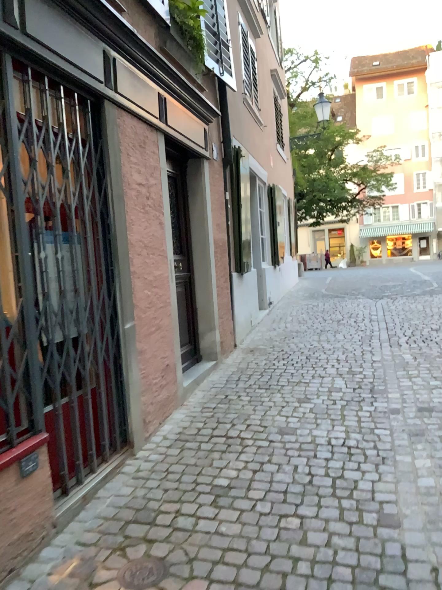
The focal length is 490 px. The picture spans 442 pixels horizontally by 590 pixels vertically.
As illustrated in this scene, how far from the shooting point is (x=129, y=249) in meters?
3.08

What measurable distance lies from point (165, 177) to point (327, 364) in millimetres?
2285

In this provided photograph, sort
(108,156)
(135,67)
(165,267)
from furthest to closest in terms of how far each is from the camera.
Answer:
1. (165,267)
2. (135,67)
3. (108,156)

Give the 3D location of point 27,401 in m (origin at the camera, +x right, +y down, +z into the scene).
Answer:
(-0.85, 0.50, 2.19)

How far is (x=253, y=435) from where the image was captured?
3.16 m

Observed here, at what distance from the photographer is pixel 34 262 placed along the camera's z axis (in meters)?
2.30

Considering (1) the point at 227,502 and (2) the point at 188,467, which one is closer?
(1) the point at 227,502

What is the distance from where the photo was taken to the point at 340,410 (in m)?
3.49

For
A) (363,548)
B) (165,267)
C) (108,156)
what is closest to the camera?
(363,548)

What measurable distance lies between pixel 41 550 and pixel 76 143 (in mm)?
2003

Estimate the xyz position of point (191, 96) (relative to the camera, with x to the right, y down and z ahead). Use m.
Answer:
(-0.26, -1.73, 4.44)

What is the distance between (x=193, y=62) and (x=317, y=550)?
13.4 ft

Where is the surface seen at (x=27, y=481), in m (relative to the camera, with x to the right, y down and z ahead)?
(-0.80, 0.80, 2.05)

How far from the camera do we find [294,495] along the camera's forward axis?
2.42 m

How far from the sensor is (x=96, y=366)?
2.77m

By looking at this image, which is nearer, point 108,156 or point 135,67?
point 108,156

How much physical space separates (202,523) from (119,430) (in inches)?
39.2

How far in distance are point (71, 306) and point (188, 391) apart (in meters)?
1.77

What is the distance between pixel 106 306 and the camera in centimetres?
292

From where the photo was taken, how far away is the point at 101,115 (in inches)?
116

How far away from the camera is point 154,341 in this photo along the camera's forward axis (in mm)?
3436

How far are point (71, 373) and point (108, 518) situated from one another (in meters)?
0.72

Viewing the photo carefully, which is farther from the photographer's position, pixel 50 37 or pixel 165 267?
pixel 165 267
